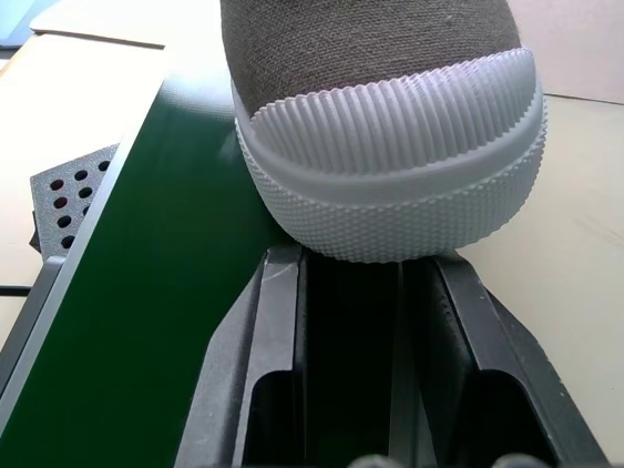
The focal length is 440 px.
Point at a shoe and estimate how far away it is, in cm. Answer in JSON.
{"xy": [389, 95], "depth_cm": 6.2}
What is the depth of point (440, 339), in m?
0.068
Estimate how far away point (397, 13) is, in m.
0.068
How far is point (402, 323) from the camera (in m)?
0.083
